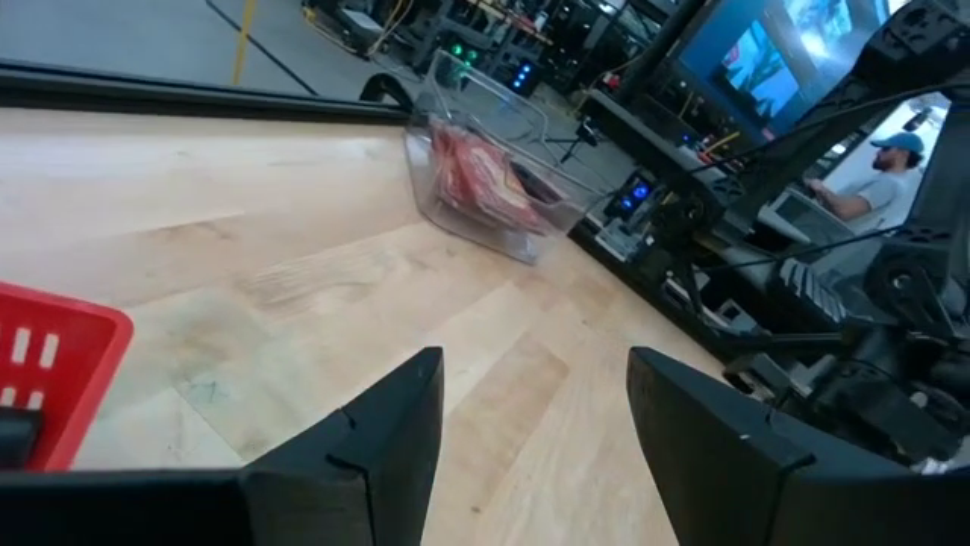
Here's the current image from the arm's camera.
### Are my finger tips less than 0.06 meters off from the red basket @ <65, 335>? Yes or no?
No

